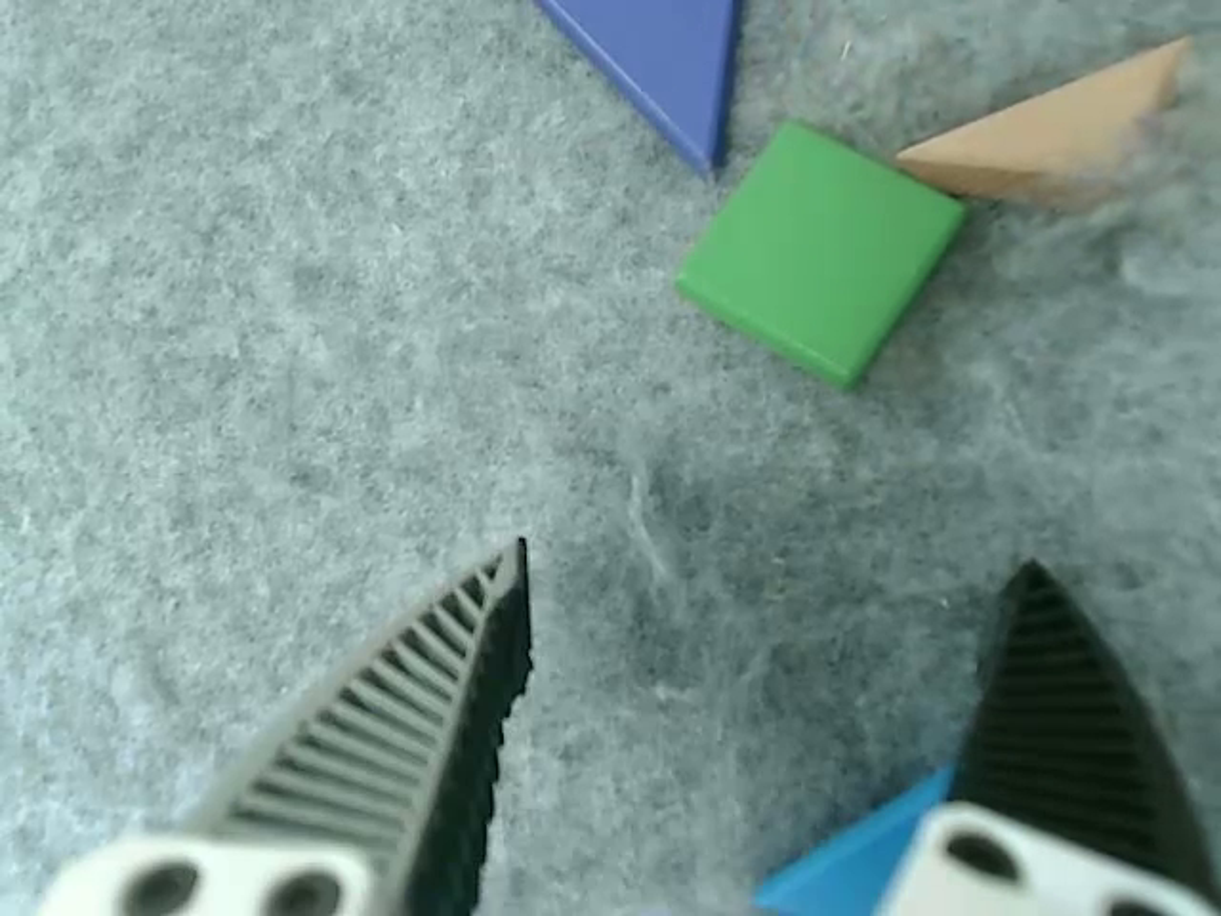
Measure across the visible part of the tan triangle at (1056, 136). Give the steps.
True span ≈ 2.0 cm
Edge pixels: (1040, 95), (1086, 210)
Span in pixels = √((1086 − 1040)² + (210 − 95)²) = 124 px
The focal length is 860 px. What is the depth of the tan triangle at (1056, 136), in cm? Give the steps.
Depth = focal length × true span ÷ span in pixels = 860 × 2.0 ÷ 124 = 13.9 cm
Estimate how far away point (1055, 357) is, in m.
0.140
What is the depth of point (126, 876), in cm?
7.0
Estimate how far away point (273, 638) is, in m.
0.166
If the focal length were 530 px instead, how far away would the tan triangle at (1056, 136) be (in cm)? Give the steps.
Depth = focal length × true span ÷ span in pixels = 530 × 2.0 ÷ 124 = 8.5 cm
